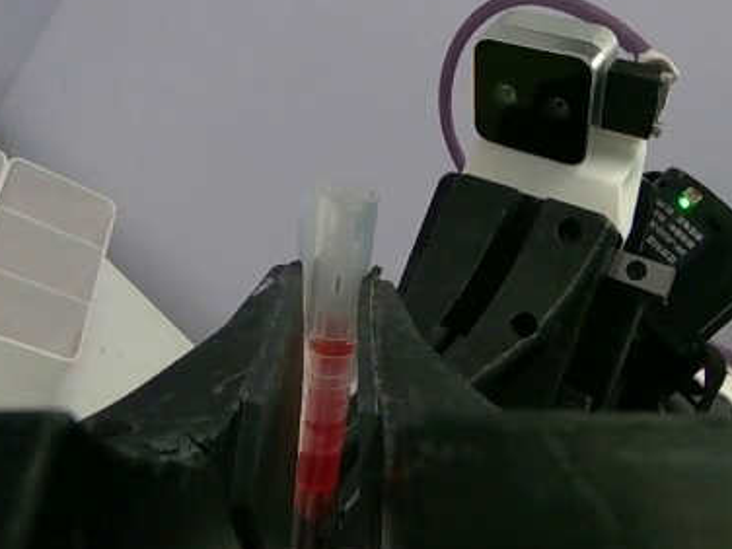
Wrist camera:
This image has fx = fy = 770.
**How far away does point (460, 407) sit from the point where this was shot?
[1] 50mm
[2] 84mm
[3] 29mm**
2

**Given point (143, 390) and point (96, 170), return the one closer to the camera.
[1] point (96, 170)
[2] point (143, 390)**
2

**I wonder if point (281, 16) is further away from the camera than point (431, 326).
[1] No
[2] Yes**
2

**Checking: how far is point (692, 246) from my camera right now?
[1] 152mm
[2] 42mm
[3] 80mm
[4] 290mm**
4

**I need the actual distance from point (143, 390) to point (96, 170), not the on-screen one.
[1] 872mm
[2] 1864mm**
1

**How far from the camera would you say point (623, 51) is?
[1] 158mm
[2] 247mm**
2

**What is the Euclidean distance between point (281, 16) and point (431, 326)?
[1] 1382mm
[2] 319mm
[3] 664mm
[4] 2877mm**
3

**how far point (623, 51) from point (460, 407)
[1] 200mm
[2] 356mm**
1

